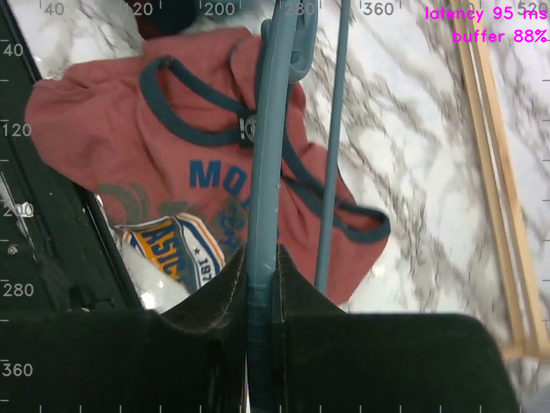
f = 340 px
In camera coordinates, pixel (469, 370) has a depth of 0.030 m.
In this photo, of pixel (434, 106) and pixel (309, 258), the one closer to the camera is pixel (309, 258).
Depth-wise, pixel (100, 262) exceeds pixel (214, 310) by 0.277 m.
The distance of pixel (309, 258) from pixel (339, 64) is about 0.253 m.
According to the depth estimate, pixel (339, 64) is 0.434 m from the camera.
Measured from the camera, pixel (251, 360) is 0.101 m away.
